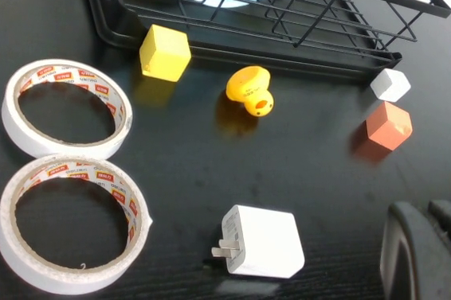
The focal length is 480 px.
If this photo were rotated 90 degrees clockwise, would the white block located at <391, 84> end up above or below the white plug adapter located at <260, 244>?
Answer:
below
Between the claim that the white plug adapter located at <260, 244> is further left than the white block located at <391, 84> and the claim that the white block located at <391, 84> is further left than the white plug adapter located at <260, 244>, which is mistaken, the second claim or the first claim?
Answer:
the second claim
If pixel size alone were used to judge real size, would that method underestimate or overestimate the white plug adapter located at <260, 244> relative to the white block located at <391, 84>?
Answer:
overestimate
